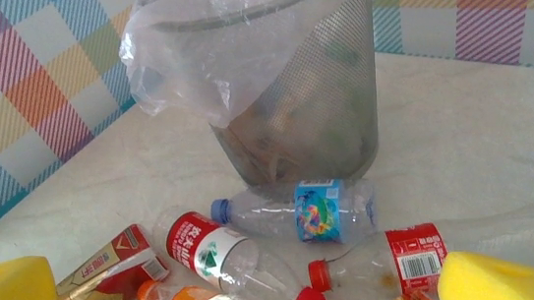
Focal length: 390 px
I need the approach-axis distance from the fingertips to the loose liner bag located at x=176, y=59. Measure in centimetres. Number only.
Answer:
26.7
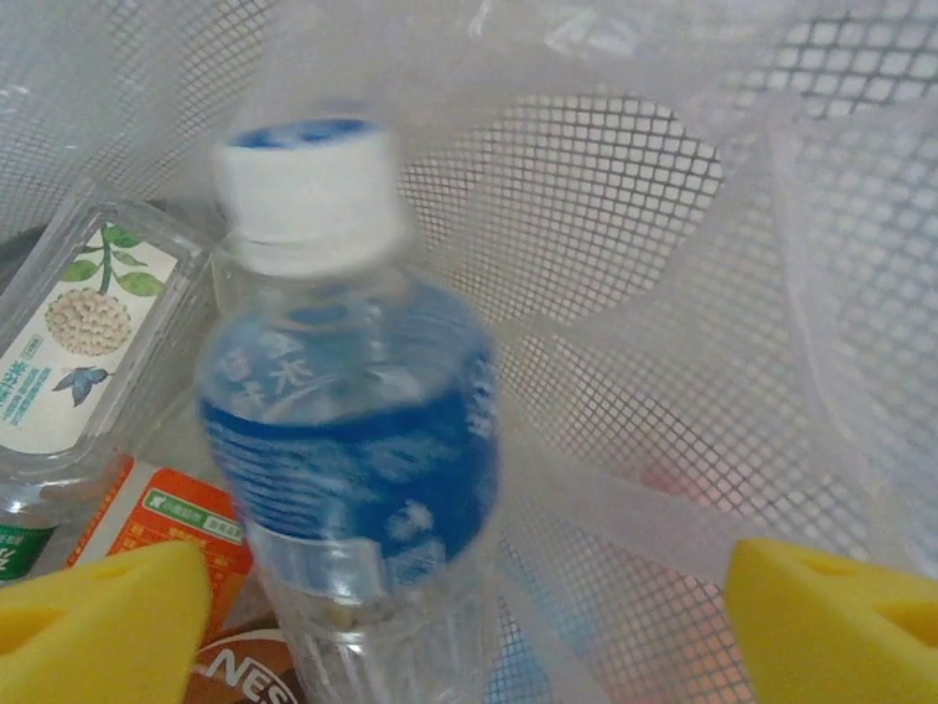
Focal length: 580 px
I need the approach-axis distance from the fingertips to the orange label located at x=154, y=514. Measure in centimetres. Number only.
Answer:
8.0
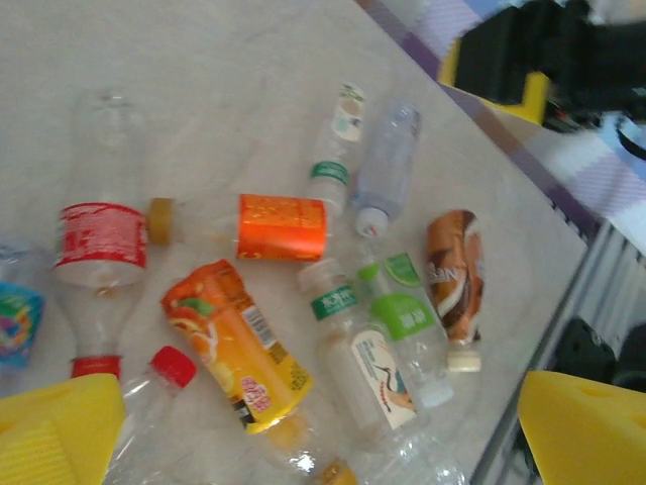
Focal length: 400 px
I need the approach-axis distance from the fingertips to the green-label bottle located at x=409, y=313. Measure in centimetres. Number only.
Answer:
22.2
